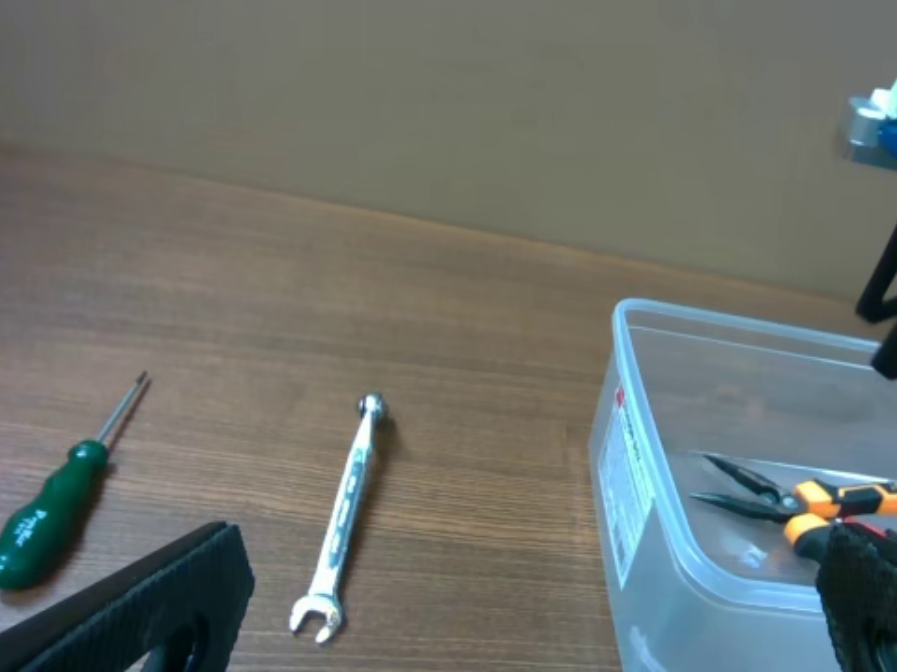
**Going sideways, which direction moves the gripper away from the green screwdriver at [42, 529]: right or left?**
Right

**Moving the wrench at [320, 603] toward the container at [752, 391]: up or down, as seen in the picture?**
Up

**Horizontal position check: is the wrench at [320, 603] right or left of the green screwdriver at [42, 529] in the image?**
Right

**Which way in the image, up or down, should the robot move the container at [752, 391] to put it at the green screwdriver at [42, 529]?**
Down

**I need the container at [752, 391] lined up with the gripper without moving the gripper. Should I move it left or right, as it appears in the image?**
Left

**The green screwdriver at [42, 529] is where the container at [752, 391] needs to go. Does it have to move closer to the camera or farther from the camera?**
Closer

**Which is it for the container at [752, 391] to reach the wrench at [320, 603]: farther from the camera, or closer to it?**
Closer

